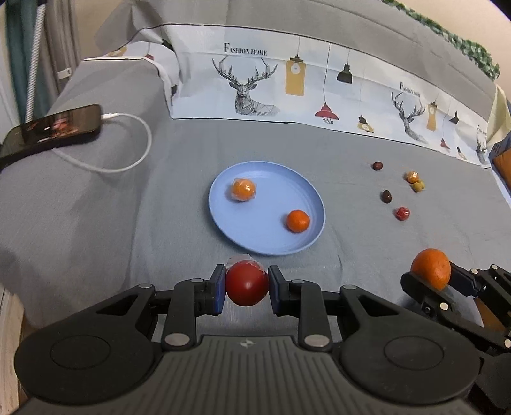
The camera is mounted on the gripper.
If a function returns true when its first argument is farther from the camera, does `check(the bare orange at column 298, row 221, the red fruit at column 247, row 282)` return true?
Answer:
Yes.
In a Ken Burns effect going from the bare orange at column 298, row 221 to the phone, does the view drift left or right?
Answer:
Left.
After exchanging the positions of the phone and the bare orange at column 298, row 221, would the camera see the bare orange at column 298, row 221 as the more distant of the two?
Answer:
No.
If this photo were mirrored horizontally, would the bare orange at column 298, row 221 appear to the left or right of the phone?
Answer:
Left.
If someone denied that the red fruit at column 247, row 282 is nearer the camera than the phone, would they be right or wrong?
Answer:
Wrong.
